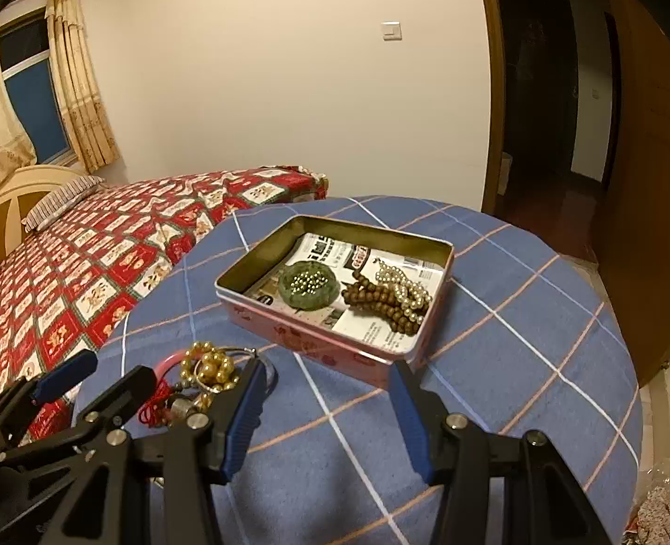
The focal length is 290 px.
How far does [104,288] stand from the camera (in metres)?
0.354

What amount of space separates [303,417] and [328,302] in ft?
0.401

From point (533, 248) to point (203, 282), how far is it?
0.425m

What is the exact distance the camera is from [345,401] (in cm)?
20.1

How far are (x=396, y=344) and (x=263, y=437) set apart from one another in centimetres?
13.3

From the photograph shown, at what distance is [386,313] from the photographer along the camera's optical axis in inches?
9.65

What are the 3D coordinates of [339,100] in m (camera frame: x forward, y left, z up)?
(1.260, -0.033, 0.870)

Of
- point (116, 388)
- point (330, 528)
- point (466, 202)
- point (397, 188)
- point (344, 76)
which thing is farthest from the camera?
point (397, 188)

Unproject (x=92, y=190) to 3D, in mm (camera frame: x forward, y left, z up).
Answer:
(1237, 1478, 548)

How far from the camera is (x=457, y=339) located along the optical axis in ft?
0.762

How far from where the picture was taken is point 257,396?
91mm

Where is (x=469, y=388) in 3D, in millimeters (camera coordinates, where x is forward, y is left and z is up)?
(193, -106, -88)

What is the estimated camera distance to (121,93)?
141.2cm

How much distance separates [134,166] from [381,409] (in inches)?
98.54

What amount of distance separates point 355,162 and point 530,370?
56.43 inches

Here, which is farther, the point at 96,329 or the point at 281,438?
the point at 96,329

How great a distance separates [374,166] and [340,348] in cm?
139.4

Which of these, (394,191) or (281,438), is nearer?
(281,438)

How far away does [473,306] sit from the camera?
0.849ft

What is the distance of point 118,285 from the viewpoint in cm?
36.0

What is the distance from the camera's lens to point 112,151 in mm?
1517

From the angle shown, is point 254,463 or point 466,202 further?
point 466,202

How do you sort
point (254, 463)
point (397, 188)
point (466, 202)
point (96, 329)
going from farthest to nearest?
point (397, 188), point (466, 202), point (96, 329), point (254, 463)
